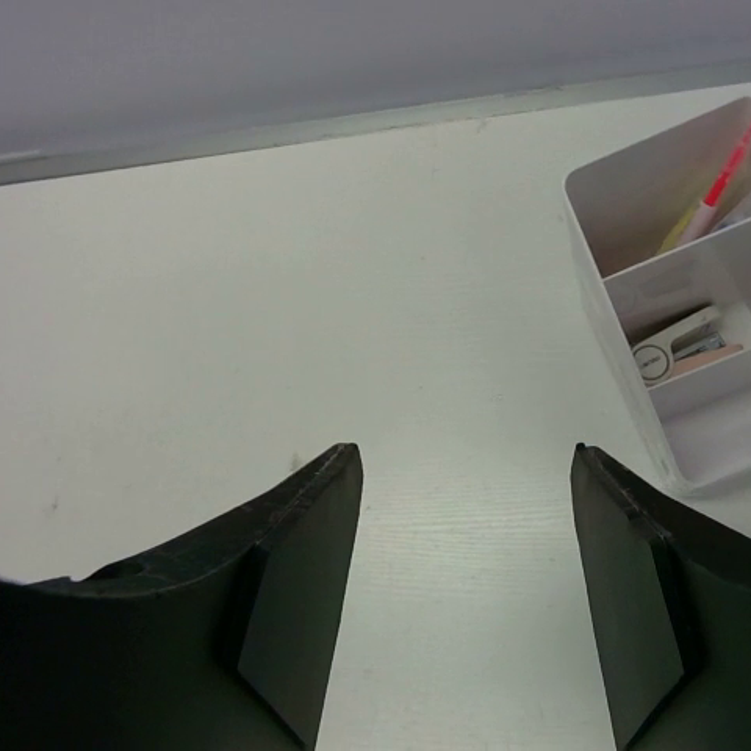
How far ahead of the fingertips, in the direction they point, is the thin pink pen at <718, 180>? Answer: It's 7.1 in.
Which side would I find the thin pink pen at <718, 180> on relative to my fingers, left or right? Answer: Right, judging by the image.
